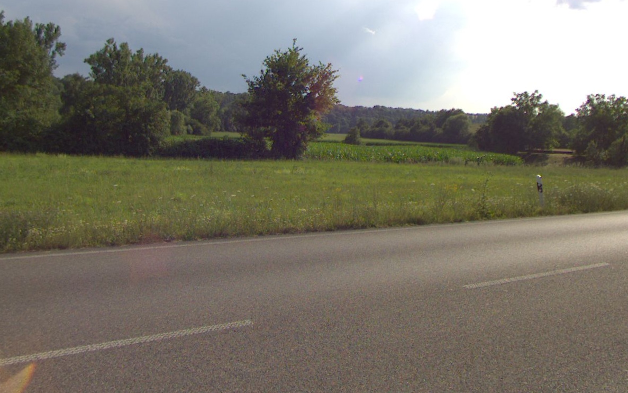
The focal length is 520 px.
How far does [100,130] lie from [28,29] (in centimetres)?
1037

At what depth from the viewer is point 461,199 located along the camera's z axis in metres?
14.4

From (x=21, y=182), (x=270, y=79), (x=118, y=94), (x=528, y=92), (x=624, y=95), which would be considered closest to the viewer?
(x=21, y=182)

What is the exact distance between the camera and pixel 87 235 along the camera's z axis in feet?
26.2

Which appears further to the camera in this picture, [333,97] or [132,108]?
[333,97]

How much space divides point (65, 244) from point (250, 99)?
1424 inches

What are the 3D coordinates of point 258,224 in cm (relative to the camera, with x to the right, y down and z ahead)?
(-106, 51, 980)

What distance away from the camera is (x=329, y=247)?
26.9 feet

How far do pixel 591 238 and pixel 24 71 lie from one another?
39262 millimetres

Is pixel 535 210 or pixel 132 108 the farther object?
pixel 132 108

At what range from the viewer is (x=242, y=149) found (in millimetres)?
40155

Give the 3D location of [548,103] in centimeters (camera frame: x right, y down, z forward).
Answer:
(3465, -1344, 8012)

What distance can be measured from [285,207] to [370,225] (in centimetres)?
179

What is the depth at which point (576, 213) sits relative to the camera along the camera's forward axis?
1455cm

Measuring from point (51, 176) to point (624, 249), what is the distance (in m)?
14.3

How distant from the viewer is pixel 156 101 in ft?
124

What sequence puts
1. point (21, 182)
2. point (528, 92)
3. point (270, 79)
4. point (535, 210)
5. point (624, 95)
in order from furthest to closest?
point (528, 92), point (624, 95), point (270, 79), point (535, 210), point (21, 182)

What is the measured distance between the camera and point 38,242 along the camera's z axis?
742 cm

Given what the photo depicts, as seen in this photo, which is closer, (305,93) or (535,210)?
(535,210)

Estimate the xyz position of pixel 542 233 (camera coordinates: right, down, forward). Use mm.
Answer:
(4306, 660, 10454)

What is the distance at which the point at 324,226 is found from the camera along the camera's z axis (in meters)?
10.4

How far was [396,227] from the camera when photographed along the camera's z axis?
10.5m

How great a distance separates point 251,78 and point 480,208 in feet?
104
